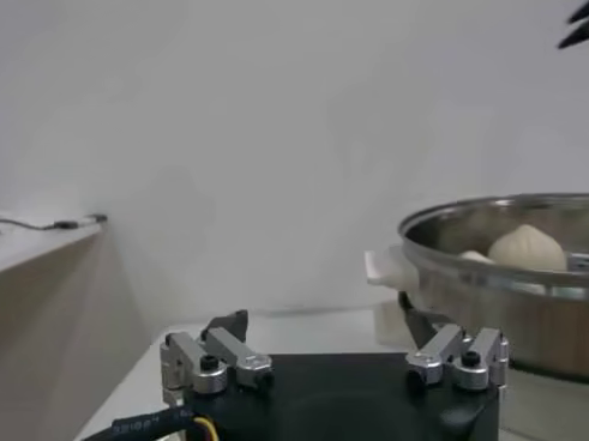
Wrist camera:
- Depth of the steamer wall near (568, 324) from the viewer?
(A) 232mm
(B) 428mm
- A
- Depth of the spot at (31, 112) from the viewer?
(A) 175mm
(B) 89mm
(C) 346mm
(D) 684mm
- D
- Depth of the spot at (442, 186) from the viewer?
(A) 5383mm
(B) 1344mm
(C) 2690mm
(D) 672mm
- D
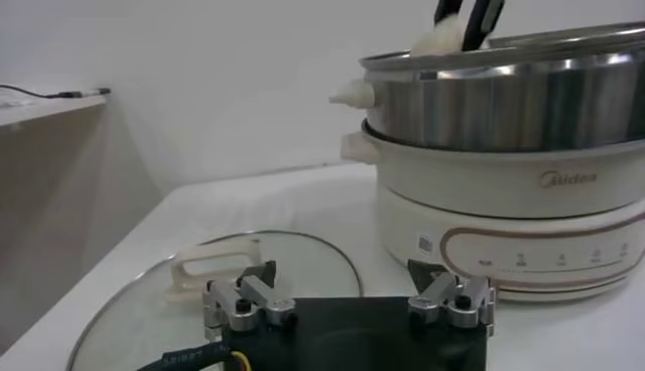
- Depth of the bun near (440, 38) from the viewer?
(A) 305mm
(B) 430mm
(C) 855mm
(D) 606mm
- A
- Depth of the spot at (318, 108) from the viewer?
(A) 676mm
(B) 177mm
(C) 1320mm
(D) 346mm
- A
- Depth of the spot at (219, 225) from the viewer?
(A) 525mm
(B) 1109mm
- A
